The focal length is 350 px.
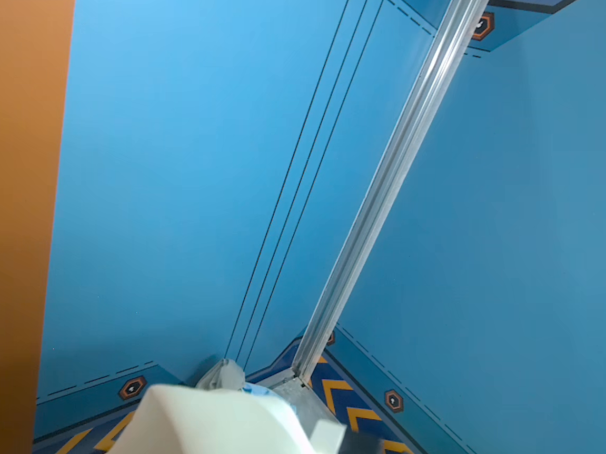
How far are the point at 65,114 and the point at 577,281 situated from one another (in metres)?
0.710

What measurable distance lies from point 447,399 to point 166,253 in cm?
58.9

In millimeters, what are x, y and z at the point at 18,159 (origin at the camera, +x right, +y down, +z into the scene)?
(-259, -58, 298)

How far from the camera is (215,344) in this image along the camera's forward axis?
25.58 inches

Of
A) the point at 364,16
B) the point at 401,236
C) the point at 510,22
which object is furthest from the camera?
the point at 401,236

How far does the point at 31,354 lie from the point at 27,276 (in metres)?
0.108

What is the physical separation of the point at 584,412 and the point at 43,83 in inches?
31.62

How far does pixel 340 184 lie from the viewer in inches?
26.96

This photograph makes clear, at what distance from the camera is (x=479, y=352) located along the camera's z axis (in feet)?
2.195

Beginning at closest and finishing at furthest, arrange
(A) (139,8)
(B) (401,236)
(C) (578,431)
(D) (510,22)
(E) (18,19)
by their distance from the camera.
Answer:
(E) (18,19)
(A) (139,8)
(C) (578,431)
(D) (510,22)
(B) (401,236)

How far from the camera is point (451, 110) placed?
2.257 ft

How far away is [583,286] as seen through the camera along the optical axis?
1.879ft

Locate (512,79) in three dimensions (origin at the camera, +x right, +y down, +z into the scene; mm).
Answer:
(344, -231, 622)

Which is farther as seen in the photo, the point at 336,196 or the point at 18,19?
the point at 336,196

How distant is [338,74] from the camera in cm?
53.9

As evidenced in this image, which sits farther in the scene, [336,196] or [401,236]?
[401,236]

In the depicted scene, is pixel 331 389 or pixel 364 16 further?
pixel 331 389

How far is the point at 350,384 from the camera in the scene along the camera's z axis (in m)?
0.849

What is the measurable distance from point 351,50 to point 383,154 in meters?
0.247

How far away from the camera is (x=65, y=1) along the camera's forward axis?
27.1cm

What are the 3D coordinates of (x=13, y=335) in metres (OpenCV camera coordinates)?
(-0.327, 0.114, 0.371)

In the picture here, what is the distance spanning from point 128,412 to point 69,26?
543mm

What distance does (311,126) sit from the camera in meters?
0.552
